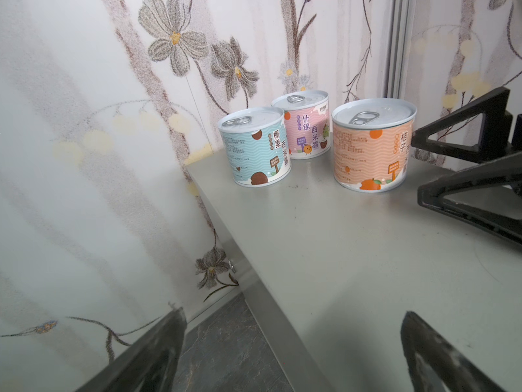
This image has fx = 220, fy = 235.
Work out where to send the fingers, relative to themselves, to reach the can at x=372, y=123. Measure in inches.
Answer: 2.8 inches to the right, then 2.1 inches up, then 5.0 inches forward
